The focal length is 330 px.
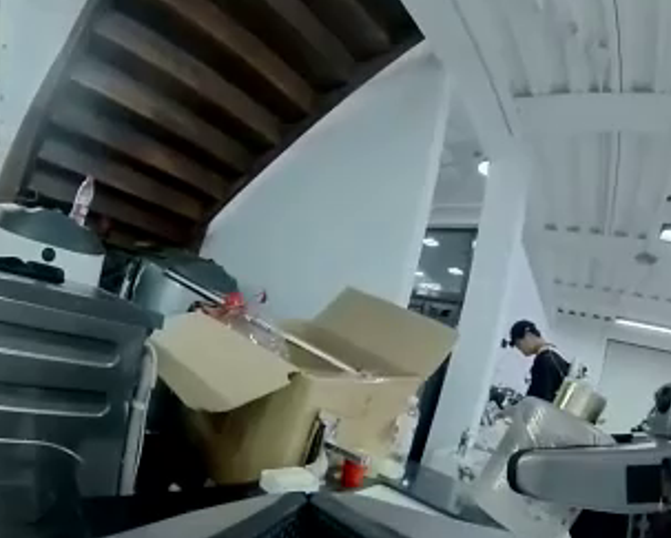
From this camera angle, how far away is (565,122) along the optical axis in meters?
1.814

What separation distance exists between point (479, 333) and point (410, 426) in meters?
1.239

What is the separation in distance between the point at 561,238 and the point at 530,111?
212.3cm

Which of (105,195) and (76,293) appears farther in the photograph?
(105,195)

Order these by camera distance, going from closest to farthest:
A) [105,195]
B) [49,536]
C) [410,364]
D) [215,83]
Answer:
1. [49,536]
2. [410,364]
3. [215,83]
4. [105,195]

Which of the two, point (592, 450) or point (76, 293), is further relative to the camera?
point (76, 293)

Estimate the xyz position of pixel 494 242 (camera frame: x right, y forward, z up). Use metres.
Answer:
(1.058, 2.145, 0.197)

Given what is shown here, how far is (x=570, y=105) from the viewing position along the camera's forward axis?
178.1 cm

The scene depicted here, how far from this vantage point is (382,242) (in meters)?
1.567

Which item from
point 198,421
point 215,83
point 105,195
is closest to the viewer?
point 198,421

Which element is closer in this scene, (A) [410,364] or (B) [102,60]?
(A) [410,364]

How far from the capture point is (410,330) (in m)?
1.257

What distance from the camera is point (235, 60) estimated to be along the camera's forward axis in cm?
161.9

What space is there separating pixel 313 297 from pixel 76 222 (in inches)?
44.96

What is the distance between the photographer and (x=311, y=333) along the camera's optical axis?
138.7 centimetres

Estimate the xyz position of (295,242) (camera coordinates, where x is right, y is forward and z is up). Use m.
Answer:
(-0.229, 1.930, 0.156)

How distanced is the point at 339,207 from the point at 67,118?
5.261 ft

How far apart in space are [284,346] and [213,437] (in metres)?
0.353

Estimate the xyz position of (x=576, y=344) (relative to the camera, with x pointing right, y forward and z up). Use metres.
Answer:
(4.528, 5.416, -1.258)

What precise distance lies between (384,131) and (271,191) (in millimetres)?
873

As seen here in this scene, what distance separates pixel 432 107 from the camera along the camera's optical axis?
164.5 centimetres

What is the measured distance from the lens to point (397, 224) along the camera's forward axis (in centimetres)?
154.5

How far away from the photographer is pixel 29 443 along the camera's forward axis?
0.380 metres
